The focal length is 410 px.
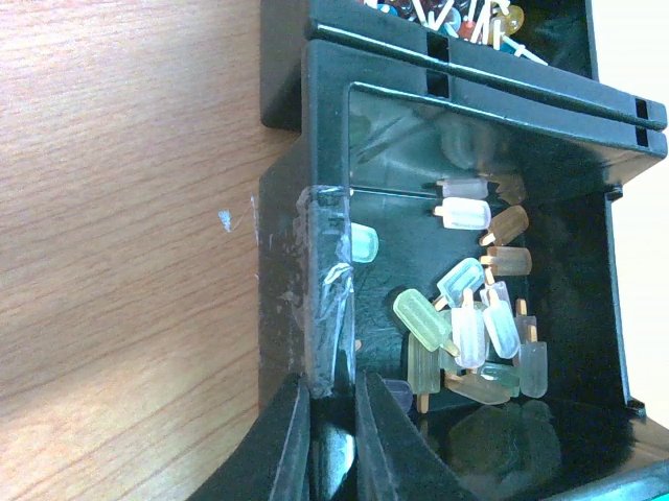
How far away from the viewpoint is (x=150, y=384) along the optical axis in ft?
0.453

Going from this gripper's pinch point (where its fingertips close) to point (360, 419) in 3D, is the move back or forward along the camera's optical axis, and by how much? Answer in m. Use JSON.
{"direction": "back", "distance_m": 0.022}

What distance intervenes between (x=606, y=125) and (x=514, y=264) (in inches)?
3.50

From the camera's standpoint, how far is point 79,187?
135 millimetres

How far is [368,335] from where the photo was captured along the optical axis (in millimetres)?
173

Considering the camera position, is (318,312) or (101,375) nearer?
(318,312)

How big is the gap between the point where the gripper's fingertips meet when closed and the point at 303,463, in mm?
19

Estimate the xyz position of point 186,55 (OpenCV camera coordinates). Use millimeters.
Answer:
(-55, -75, 155)

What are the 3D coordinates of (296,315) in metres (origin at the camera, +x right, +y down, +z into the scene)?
(-0.009, 0.016, 0.106)

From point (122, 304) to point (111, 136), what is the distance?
0.058 m

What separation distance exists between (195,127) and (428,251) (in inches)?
4.49

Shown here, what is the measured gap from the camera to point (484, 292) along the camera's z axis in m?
0.202

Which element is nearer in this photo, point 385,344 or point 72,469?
point 72,469

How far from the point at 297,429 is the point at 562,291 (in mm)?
185

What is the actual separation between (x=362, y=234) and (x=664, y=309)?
0.787ft

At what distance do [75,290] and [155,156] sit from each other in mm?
53

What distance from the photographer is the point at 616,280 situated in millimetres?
189

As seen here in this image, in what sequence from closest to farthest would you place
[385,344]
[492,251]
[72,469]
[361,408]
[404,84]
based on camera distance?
[361,408] < [404,84] < [72,469] < [385,344] < [492,251]

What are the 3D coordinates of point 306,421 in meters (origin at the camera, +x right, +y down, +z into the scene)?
(-0.005, 0.033, 0.079)

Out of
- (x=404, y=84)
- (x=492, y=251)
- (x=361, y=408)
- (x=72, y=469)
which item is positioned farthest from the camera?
(x=492, y=251)

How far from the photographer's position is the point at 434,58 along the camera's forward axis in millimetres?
109

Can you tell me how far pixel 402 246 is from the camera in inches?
7.35

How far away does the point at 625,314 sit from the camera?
255mm

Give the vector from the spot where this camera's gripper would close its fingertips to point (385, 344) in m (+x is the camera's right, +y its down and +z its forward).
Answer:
(0.023, 0.005, 0.081)

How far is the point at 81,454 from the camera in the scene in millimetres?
127

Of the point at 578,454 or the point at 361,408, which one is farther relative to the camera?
the point at 578,454

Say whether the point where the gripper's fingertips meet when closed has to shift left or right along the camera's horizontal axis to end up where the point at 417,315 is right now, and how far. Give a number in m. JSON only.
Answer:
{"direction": "right", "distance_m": 0.038}
